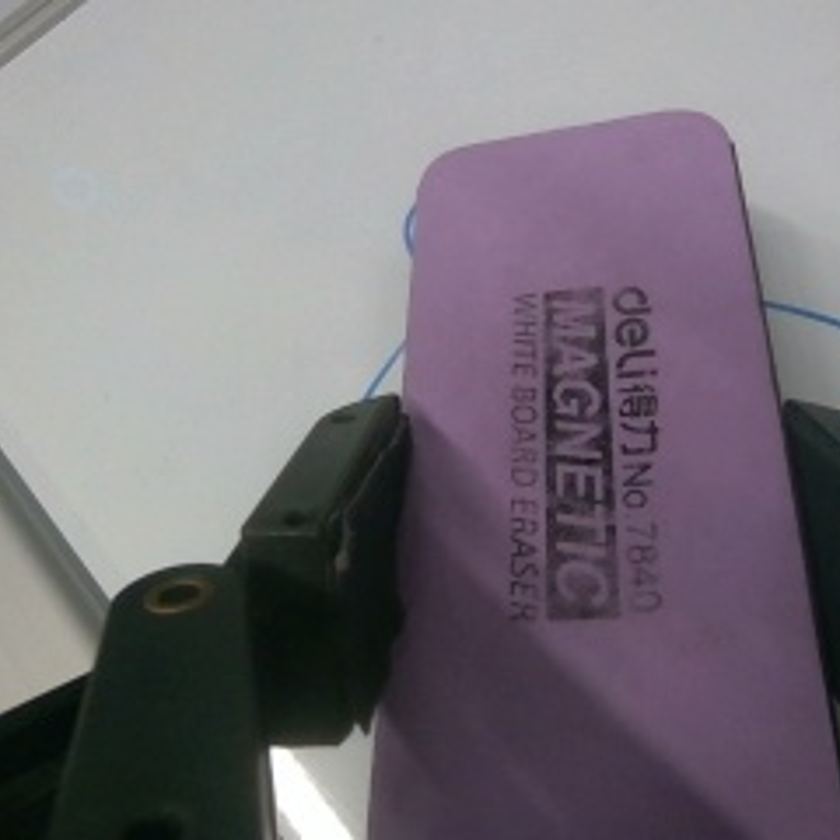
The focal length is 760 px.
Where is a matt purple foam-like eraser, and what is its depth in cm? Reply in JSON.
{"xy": [603, 708], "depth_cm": 7.5}
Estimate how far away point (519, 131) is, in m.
0.167
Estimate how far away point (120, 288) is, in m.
0.174
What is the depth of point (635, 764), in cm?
7.3
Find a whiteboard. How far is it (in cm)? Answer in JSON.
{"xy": [131, 225], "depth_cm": 18.2}
